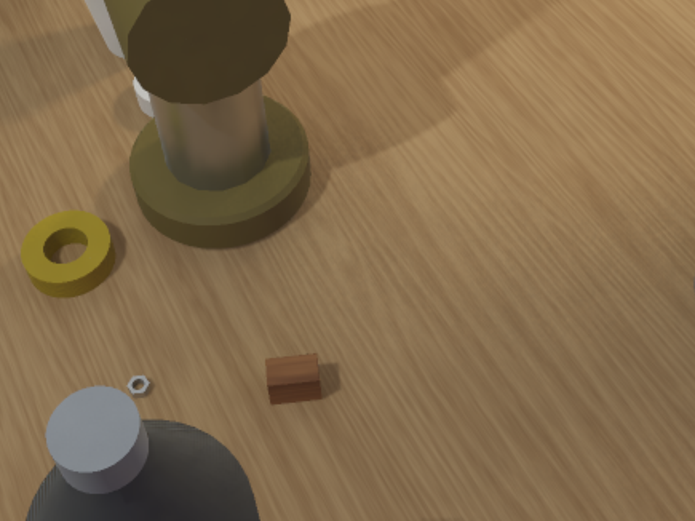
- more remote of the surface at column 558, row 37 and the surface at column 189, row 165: The surface at column 558, row 37
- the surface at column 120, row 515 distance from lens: 35 cm
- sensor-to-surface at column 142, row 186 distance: 76 cm
